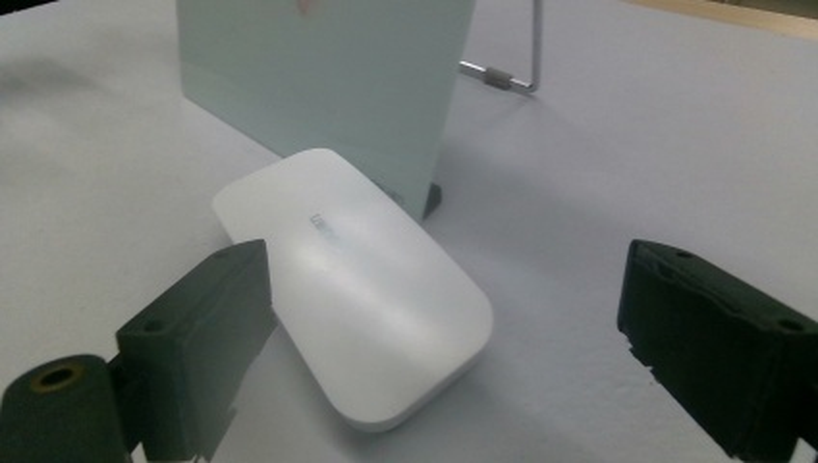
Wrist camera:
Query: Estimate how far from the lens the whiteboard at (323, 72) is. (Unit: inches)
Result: Close to 7.9in.
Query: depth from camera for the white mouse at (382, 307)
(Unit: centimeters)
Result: 14.4cm or so.
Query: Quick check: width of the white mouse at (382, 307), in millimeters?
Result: Best guess: 62mm.
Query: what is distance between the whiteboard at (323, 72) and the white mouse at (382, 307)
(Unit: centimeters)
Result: Best guess: 12.0cm.
